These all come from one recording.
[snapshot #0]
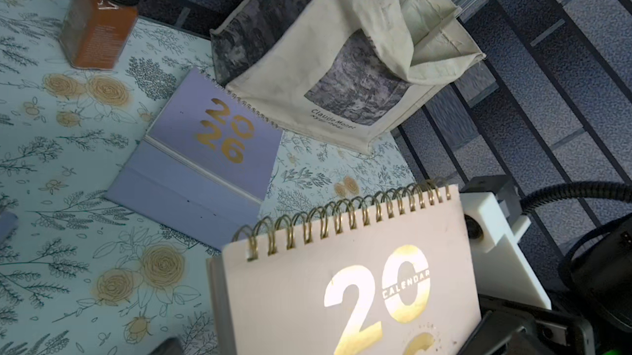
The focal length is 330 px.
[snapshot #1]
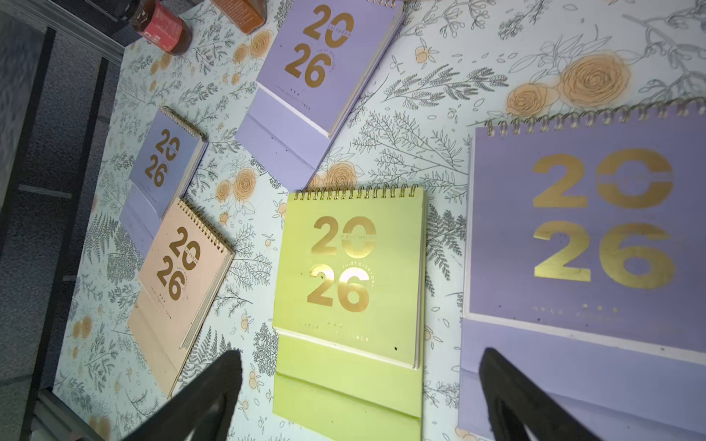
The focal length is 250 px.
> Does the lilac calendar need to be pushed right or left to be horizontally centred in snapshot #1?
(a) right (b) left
b
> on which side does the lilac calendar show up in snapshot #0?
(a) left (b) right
a
